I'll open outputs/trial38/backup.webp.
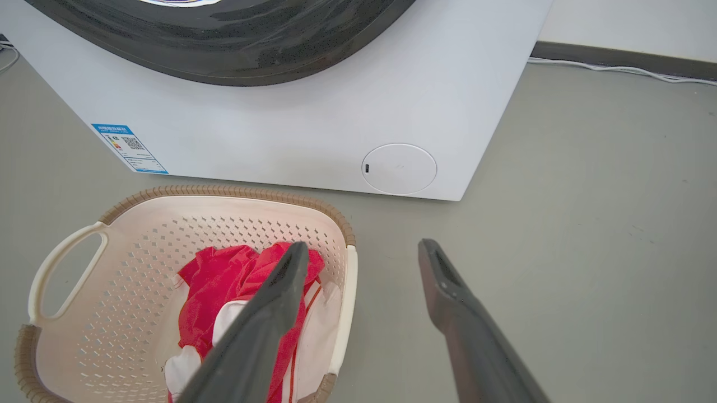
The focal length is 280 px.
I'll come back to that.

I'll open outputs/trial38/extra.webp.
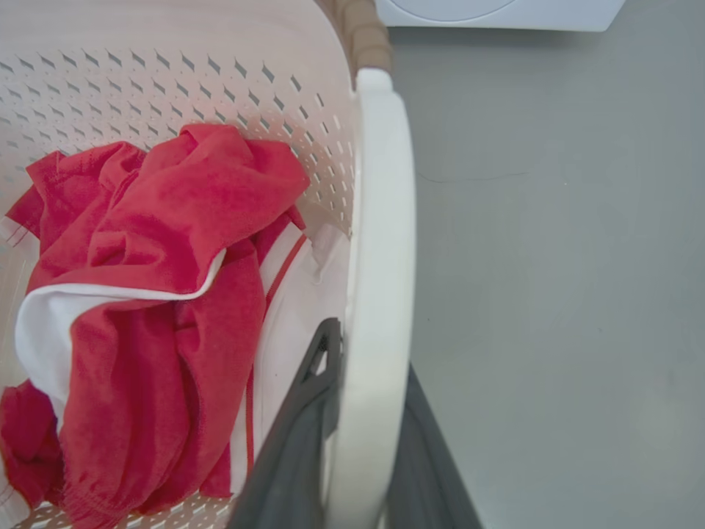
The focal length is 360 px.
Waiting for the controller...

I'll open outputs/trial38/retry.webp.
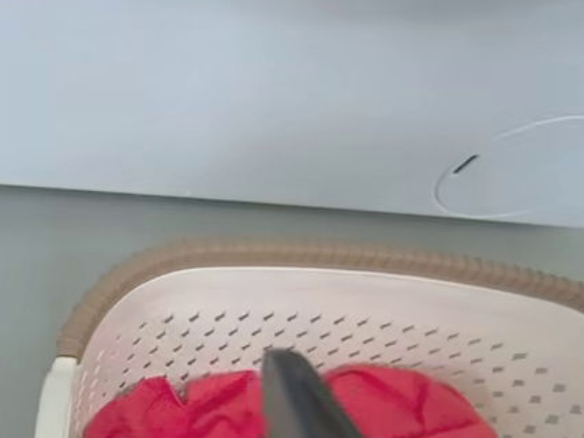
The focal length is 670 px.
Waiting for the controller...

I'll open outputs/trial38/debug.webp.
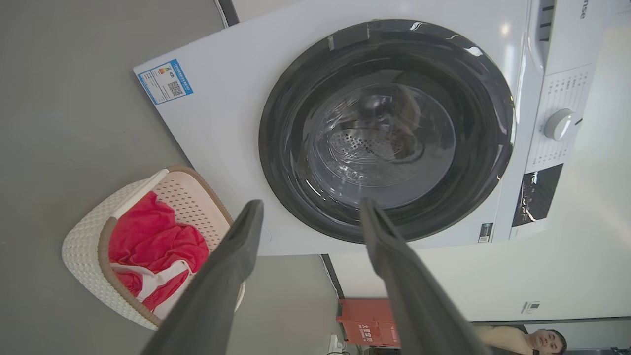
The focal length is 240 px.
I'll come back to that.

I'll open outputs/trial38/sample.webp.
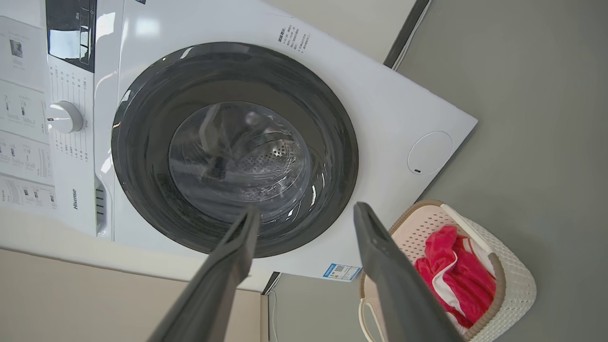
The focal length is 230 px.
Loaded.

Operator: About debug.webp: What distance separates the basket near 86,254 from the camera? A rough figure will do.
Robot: 12 inches.
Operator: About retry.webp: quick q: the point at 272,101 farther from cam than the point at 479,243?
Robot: Nope.
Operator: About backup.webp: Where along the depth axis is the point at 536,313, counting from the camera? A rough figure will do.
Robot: 16 inches.
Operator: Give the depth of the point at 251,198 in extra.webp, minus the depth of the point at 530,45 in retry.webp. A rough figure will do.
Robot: -8 inches.
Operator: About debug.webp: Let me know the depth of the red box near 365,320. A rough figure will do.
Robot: 57 inches.
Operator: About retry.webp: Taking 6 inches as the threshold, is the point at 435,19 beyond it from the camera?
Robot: Yep.
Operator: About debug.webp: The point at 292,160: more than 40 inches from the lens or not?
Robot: Nope.
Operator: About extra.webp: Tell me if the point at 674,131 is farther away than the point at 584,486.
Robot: Yep.
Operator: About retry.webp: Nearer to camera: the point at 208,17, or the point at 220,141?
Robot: The point at 208,17.
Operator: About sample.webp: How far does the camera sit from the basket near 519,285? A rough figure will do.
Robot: 12 inches.
